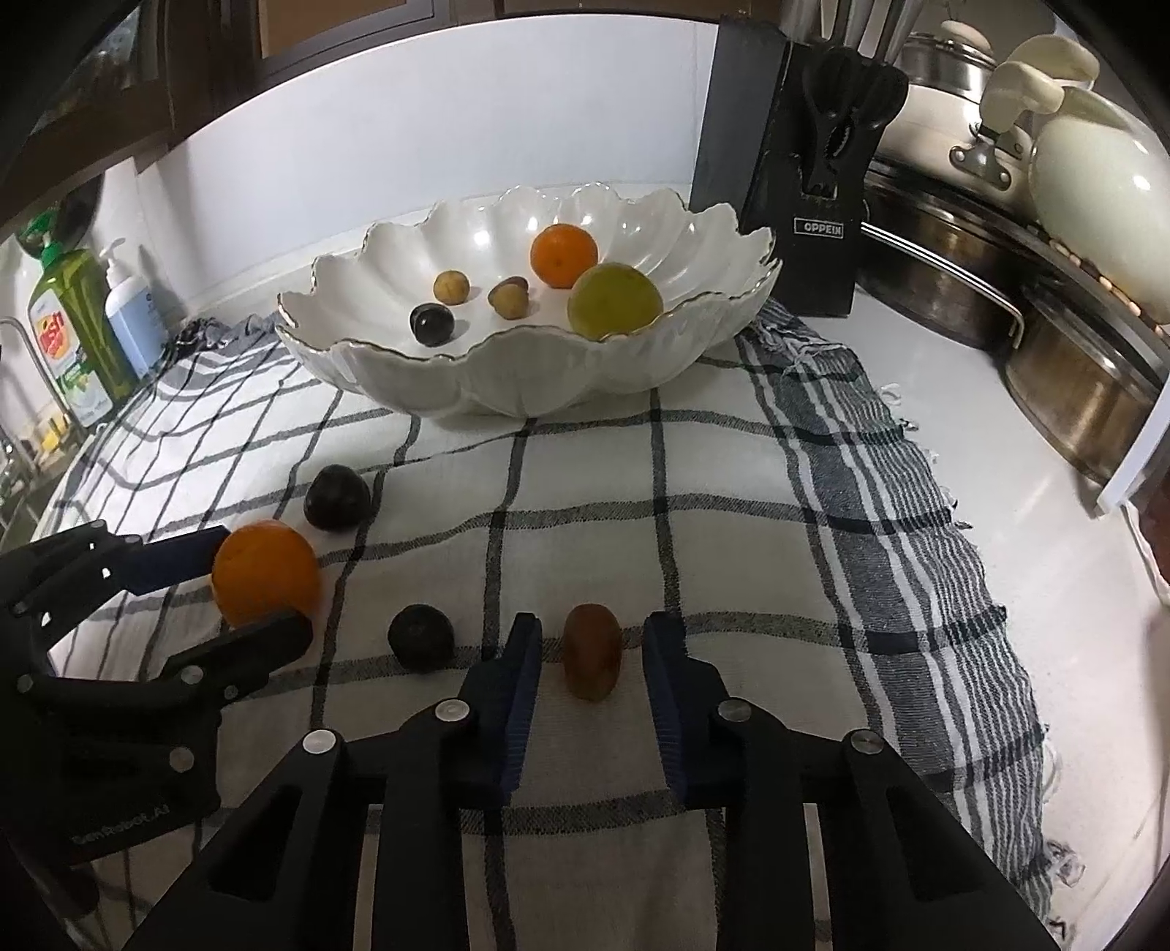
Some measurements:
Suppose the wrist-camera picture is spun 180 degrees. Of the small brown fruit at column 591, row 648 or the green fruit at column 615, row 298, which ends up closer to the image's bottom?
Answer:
the green fruit
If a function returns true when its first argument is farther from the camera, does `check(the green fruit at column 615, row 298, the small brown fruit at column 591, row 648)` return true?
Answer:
yes
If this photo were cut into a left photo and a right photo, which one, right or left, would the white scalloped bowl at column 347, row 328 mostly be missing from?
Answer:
right
